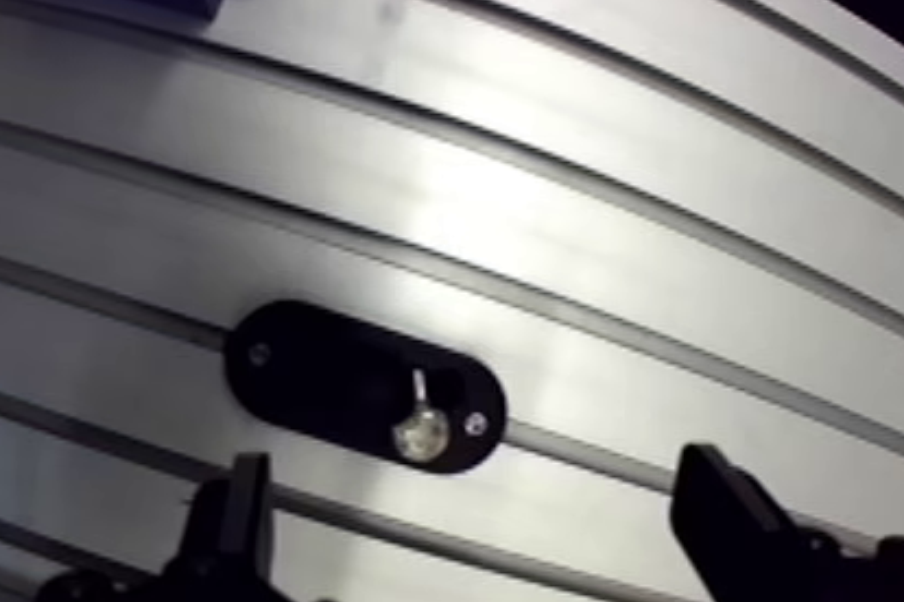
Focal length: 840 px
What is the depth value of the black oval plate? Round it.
12 inches

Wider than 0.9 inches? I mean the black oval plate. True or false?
true

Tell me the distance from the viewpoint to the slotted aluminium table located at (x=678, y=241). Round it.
12 inches

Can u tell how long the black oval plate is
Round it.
4 inches

